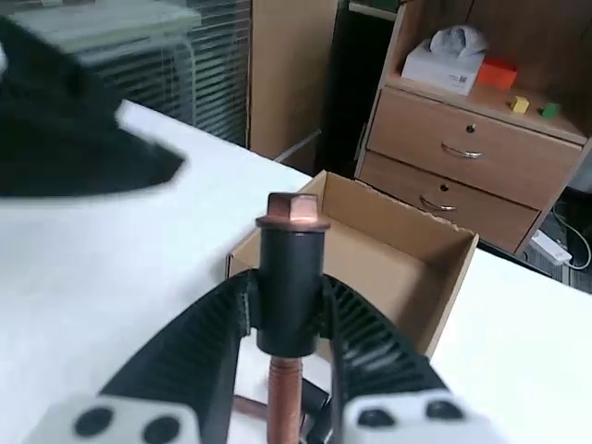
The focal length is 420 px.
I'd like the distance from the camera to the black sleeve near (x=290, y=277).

Approximately 12.4 cm.

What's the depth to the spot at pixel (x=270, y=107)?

Approximately 131.1 cm.

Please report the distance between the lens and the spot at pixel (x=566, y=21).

About 115.1 cm from the camera.

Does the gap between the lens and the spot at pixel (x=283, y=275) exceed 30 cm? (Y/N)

N

